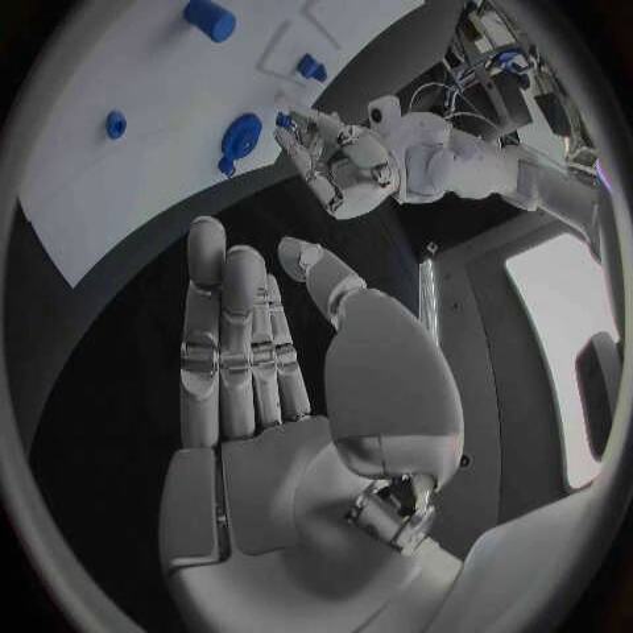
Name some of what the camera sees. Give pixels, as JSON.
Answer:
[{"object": "small blue peg", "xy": [280, 123]}]

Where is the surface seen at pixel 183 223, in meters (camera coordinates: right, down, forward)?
(-0.234, -0.136, 0.257)

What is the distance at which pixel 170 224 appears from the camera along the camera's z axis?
22.8 centimetres

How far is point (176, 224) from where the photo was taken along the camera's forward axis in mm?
239

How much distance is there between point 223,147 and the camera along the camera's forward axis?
0.172m

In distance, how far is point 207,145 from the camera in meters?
0.154

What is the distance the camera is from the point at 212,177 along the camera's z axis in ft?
0.696

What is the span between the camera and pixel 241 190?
1.201ft

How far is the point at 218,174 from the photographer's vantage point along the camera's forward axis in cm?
21.9

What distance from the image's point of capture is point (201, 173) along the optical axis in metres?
0.184
